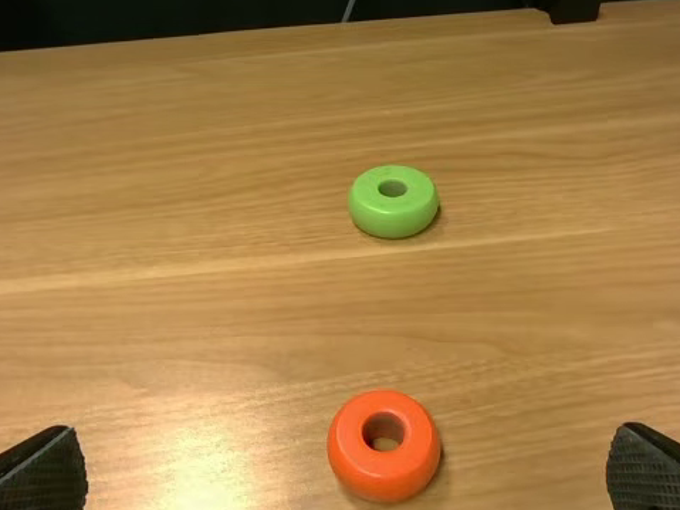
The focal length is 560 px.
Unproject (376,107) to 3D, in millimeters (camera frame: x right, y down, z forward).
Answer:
(29, -115, 437)

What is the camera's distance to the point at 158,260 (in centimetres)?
31.6

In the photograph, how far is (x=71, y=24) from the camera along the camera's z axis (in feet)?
1.963

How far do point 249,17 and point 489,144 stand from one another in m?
0.345

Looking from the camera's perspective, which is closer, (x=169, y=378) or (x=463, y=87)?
(x=169, y=378)

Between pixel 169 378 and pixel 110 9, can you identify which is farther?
pixel 110 9

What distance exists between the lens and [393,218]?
30.9cm

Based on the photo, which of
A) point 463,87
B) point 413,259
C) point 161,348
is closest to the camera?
point 161,348

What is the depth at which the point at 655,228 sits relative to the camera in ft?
1.038

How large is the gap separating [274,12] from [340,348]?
0.462m

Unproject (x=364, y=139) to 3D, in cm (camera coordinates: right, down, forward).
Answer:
(1.7, -8.3, 40.2)

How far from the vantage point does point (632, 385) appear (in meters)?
0.241

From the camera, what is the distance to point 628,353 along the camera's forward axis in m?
0.253

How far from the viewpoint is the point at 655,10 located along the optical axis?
1.843ft

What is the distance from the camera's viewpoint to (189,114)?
444 mm

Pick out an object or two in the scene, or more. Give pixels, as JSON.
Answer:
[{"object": "orange ring", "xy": [385, 483]}, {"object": "light green ring", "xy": [392, 225]}]

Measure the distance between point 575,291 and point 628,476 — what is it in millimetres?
223

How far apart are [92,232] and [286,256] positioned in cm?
12.4
